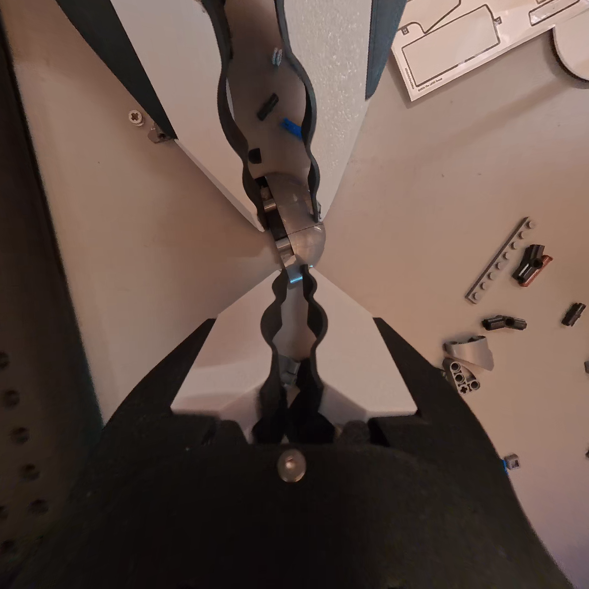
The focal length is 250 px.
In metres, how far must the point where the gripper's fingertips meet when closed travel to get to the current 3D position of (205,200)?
0.07

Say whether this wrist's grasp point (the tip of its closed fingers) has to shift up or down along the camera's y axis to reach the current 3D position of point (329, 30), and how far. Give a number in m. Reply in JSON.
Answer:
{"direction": "up", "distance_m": 0.064}

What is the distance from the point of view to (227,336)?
86mm

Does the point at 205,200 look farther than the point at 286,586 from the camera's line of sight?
Yes

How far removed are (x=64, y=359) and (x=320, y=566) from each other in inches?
7.04

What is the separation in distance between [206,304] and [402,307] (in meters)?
0.13

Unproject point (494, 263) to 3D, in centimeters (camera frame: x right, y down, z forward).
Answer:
(13.0, -2.0, 16.1)

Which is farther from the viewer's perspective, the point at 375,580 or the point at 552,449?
the point at 552,449

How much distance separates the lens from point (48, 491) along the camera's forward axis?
141mm

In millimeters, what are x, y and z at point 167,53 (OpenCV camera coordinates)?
(-38, -73, 75)

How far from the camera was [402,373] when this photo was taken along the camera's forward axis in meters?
0.07

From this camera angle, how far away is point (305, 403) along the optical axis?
164mm

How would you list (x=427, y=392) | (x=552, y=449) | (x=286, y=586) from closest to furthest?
(x=286, y=586) → (x=427, y=392) → (x=552, y=449)

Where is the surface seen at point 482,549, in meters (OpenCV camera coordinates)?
(0.030, 0.041, 0.040)

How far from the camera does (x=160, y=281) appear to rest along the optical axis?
6.19 inches

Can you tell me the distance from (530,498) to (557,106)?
263 mm

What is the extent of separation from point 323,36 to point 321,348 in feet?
0.32

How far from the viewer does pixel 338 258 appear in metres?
0.16

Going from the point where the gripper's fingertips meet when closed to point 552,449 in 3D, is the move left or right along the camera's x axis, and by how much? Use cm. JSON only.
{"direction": "right", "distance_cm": 17.9}

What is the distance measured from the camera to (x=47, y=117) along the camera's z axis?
0.15 metres

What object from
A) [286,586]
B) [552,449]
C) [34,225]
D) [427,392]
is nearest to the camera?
[286,586]

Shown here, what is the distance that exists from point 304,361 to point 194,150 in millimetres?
129

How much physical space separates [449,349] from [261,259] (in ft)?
0.44

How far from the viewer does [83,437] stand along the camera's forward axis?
0.15m

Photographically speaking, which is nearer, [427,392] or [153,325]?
[427,392]

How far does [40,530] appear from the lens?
14.1 centimetres

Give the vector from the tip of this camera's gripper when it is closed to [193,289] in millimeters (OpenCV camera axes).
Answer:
(-65, 11, 6)
